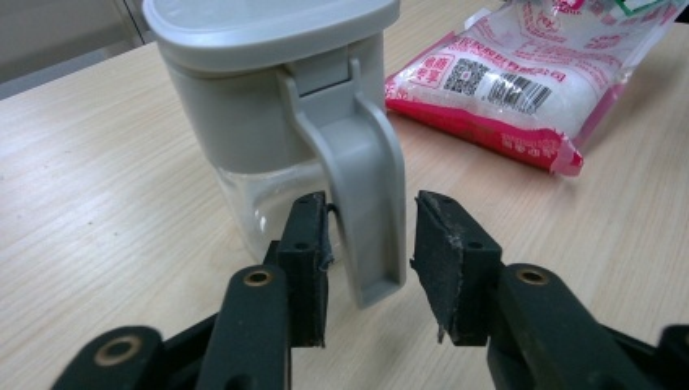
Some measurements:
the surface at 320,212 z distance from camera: 92 mm
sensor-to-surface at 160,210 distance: 210 mm
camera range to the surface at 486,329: 77 mm
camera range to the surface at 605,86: 202 mm
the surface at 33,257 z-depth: 191 mm
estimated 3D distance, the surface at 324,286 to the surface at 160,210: 165 mm
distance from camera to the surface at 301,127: 101 mm
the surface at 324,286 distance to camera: 84 mm
